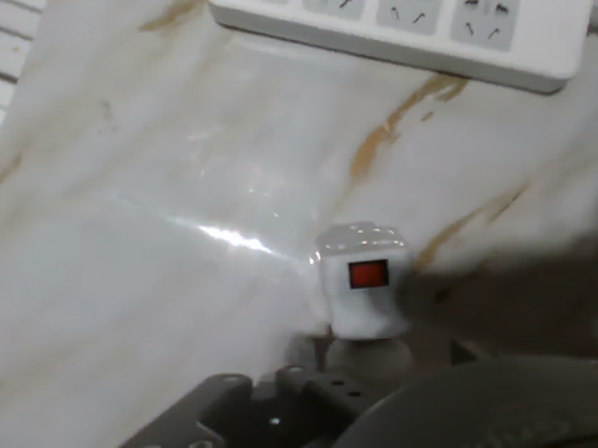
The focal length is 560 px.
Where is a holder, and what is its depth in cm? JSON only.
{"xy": [364, 293], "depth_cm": 26.5}
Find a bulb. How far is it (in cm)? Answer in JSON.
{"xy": [370, 359], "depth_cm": 28.5}
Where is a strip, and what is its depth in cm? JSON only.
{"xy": [416, 30], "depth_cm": 31.4}
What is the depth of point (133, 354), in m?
0.34
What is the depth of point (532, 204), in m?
0.34
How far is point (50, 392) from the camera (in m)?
0.33
